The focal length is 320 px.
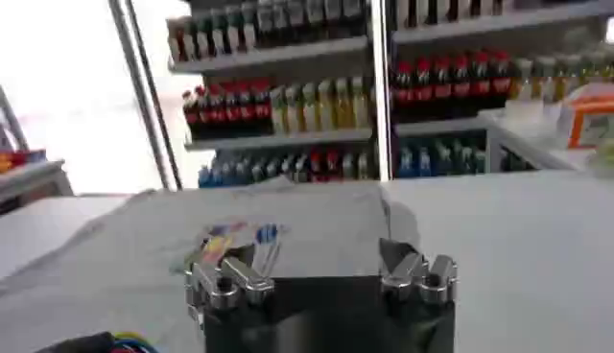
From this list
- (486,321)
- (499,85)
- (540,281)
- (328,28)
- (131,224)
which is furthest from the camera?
(328,28)

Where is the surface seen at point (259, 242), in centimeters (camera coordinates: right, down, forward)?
(-6.8, 7.9, 42.2)

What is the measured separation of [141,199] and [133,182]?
7.067ft

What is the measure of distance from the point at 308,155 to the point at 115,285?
3.640 ft

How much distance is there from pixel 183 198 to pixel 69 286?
227 millimetres

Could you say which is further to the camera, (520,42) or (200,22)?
(200,22)

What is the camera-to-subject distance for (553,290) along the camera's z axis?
0.300 m

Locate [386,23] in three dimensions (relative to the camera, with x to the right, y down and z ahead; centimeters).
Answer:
(25.2, -53.1, 105.6)

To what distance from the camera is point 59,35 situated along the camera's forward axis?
207.7cm

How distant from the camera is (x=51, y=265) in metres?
0.425

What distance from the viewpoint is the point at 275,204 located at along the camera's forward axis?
0.513 meters

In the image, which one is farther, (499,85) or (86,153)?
(86,153)

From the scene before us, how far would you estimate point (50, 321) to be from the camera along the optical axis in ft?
1.081

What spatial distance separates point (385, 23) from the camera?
1.050m

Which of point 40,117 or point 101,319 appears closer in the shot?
point 101,319

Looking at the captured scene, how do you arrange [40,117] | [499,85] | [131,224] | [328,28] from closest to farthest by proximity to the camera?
[131,224] < [499,85] < [328,28] < [40,117]

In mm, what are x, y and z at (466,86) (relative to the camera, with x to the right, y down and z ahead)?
(550, -338, 1113)

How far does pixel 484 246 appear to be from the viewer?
14.47 inches

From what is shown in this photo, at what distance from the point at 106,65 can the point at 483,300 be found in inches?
100.98

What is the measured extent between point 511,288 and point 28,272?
0.578 m

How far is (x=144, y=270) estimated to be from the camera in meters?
0.393

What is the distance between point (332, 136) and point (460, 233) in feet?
3.080

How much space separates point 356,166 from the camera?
1.396 metres
